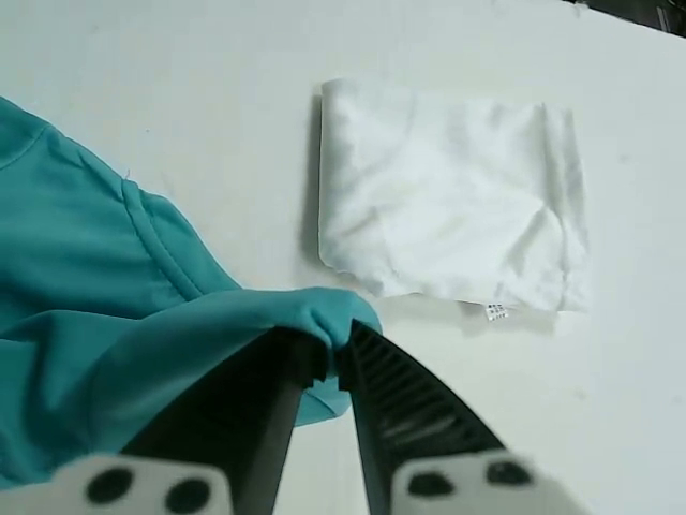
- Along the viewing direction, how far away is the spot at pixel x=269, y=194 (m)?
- Depth: 0.266 meters.
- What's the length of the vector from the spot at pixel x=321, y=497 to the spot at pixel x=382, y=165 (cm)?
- That's roughly 16.9 centimeters.
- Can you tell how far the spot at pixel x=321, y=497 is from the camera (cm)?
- About 22.2 centimeters from the camera.
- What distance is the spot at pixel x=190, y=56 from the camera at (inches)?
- Roughly 11.1 inches.
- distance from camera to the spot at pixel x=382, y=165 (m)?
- I'd say 0.266 meters.
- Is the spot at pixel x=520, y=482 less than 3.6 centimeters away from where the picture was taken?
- No
